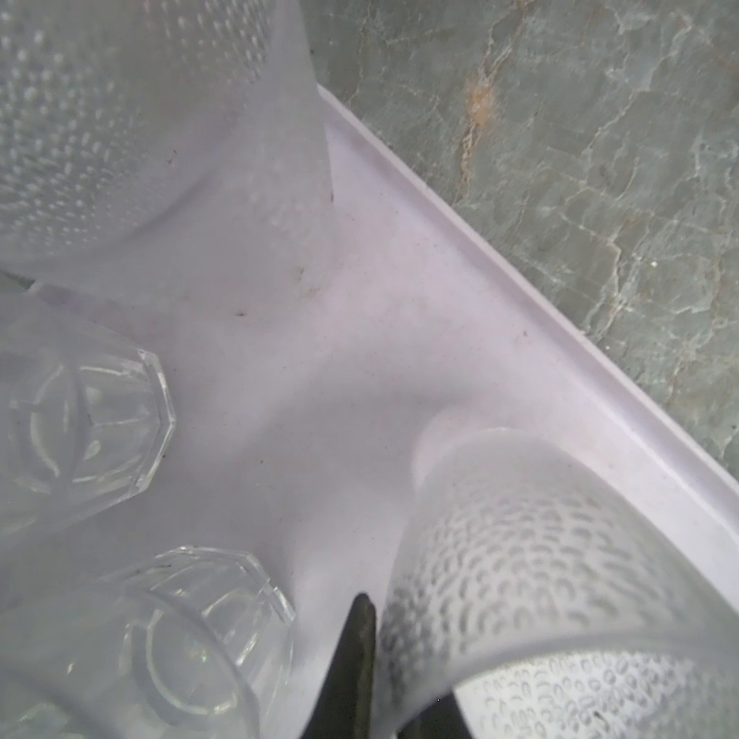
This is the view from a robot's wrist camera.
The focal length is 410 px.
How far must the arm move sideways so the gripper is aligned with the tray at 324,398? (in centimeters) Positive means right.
-2.2
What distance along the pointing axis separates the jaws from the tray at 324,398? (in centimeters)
7.5
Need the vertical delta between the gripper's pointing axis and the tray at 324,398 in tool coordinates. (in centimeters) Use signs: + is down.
-1.0
